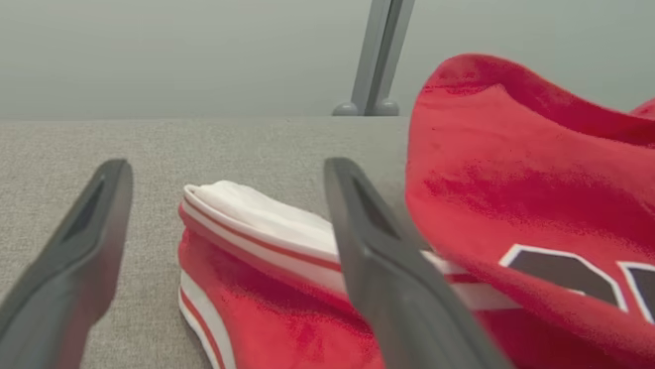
(1) How far away from the viewer does the spot at pixel (580,144) sit?
Solution: 23.1 centimeters
(2) Along the viewing direction, how far away is the spot at pixel (3,331)?
Solution: 5.9 centimeters
(3) Does the spot at pixel (167,22) lie farther from the camera than the spot at pixel (45,327)? Return a boolean.
Solution: true
(4) Now determine: the spot at pixel (392,285) or the spot at pixel (610,166), which is farther from the camera?
Solution: the spot at pixel (610,166)
(5) Depth estimate for the spot at pixel (496,9), please.
Solution: 75.2 centimeters
